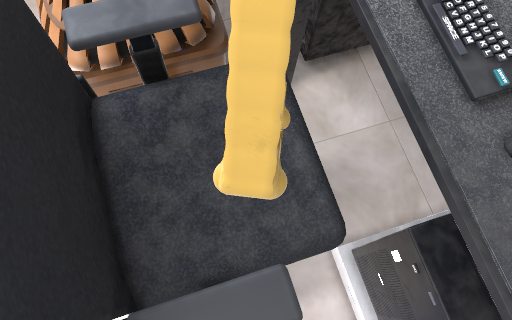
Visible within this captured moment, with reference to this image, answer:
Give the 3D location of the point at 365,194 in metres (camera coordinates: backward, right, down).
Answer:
(-1.374, 0.382, 0.120)

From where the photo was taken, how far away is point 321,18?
129.7cm

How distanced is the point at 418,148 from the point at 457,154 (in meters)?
0.850

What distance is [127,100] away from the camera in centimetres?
84.5

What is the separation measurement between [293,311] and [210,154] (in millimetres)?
365

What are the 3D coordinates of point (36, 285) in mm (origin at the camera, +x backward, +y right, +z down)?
(-385, -215, 123)

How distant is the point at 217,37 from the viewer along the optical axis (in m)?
1.153

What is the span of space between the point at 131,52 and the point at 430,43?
0.587m

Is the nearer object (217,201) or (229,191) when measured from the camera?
(229,191)

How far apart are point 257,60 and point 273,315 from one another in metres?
0.474

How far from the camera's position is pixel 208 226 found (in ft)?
2.514

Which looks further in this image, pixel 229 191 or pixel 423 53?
pixel 423 53

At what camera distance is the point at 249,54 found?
0.184 m

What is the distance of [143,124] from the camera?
0.828m

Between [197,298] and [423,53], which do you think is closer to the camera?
[197,298]

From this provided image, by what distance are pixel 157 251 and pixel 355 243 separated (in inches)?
27.65

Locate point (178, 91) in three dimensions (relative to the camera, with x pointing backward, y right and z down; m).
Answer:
(-0.857, -0.169, -0.149)

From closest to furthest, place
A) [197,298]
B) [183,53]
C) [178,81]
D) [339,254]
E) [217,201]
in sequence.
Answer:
[197,298], [217,201], [178,81], [183,53], [339,254]

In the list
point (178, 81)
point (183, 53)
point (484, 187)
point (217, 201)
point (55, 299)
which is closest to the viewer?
point (55, 299)

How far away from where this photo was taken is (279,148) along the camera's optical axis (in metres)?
0.225

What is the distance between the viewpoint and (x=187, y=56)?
1134mm

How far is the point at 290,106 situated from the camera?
86.1 centimetres

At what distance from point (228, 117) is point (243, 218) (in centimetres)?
59.0
